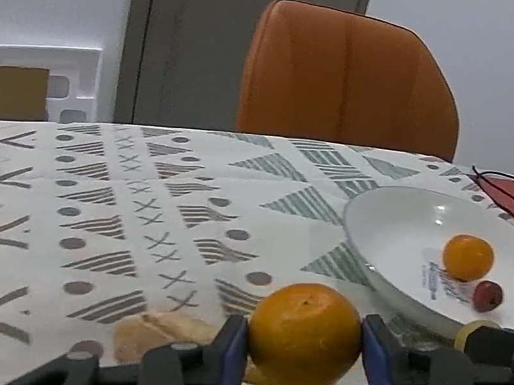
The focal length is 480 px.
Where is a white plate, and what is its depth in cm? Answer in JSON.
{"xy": [396, 228], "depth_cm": 41.6}
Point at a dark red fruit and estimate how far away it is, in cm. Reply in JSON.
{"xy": [486, 298], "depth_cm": 34.9}
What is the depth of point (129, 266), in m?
0.297
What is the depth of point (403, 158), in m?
0.640
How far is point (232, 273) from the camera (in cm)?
31.7
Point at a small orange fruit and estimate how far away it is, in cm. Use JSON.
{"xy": [468, 257], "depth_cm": 37.5}
